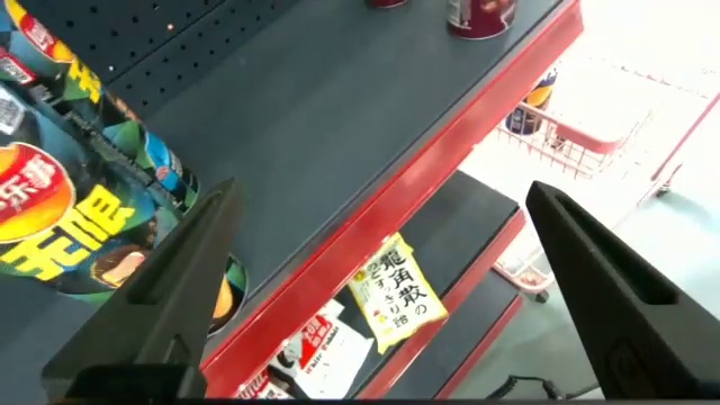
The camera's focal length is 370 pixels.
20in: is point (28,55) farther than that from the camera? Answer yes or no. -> no
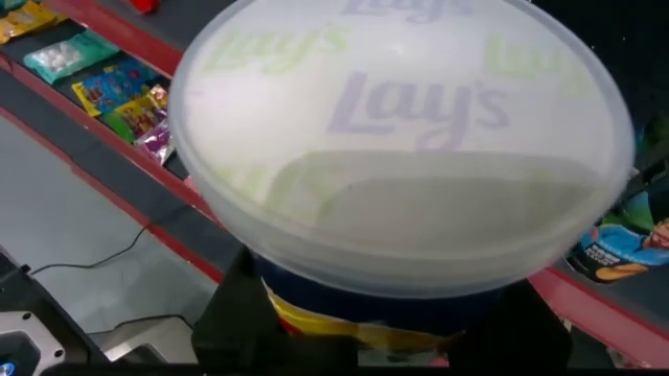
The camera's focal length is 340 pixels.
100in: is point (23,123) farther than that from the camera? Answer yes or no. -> no
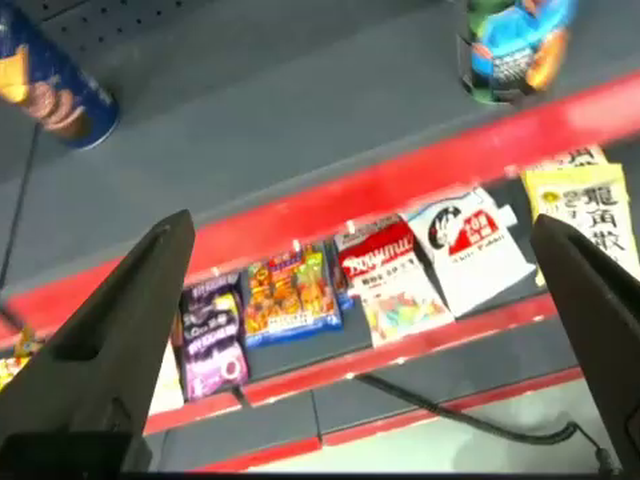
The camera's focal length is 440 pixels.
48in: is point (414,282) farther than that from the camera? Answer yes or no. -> no
